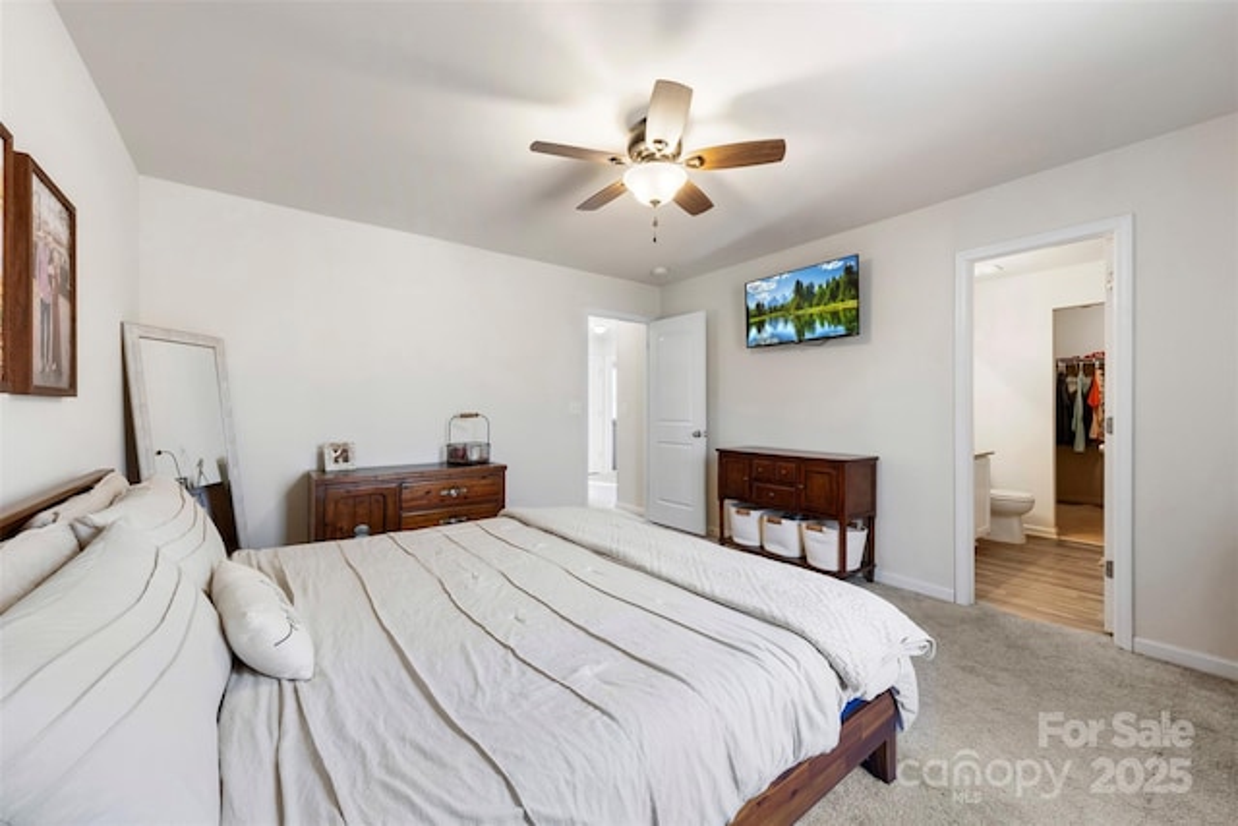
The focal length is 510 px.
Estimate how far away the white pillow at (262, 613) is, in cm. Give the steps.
Edges: (222, 561), (305, 681)
Real size ≈ 31.6 cm
Apparent size = √((305 − 222)² + (681 − 561)²) = 146 px
Distance = focal length × real size / apparent size = 510 × 31.6 / 146 = 110.4 cm
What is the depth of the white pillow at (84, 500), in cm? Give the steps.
Edges: (25, 529), (120, 472)
Real size ≈ 31.6 cm
Apparent size = √((120 − 25)² + (529 − 472)²) = 111 px
Distance = focal length × real size / apparent size = 510 × 31.6 / 111 = 145.2 cm
